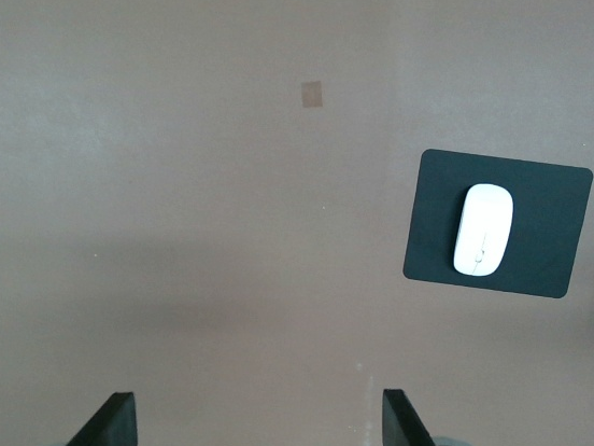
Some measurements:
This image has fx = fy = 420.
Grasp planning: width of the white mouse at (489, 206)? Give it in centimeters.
6 cm
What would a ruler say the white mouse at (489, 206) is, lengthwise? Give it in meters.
0.11 m
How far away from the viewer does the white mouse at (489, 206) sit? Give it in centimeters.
49 cm
